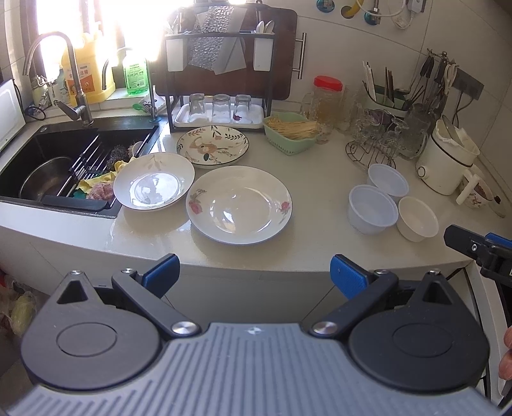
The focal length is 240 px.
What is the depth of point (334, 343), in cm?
5.2
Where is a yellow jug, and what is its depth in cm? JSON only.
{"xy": [88, 77], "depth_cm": 63.9}
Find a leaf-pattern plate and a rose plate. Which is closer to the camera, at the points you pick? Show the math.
Leaf-pattern plate: at (213, 146), depth ≈ 62.1 cm
Rose plate: at (239, 205), depth ≈ 48.5 cm
Comparison: 48.5 < 62.1
Closer: rose plate
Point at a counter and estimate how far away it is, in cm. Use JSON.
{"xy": [320, 205], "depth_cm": 51.3}
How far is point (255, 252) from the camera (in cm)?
41.9
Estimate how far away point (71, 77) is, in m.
0.616
